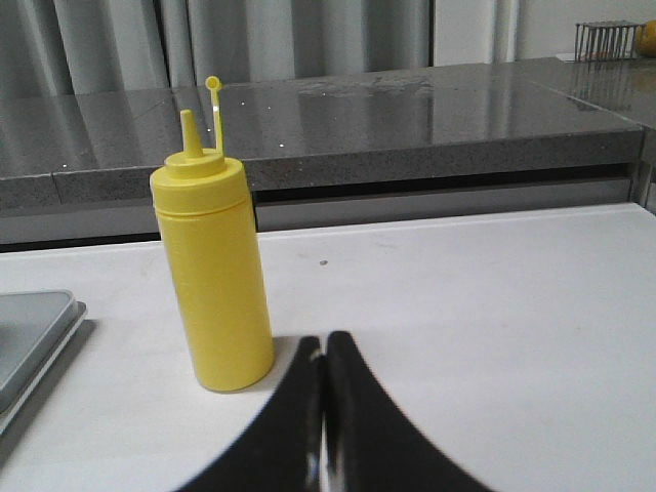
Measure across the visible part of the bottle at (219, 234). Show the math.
Physical span ≈ 5.9 cm
Endpoints: (165, 248), (254, 226)
Span in pixels = √((254 - 165)² + (248 - 226)²) = 92 px
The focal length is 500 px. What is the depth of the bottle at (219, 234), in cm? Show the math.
Distance from the camera = focal length · physical span / span in pixels = 500 · 5.9 / 92 = 32.1 cm
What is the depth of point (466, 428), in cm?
32.6
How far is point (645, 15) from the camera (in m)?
1.056
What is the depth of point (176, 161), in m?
0.321
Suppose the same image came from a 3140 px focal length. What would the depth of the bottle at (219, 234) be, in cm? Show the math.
Distance from the camera = focal length · physical span / span in pixels = 3140 · 5.9 / 92 = 201.4 cm
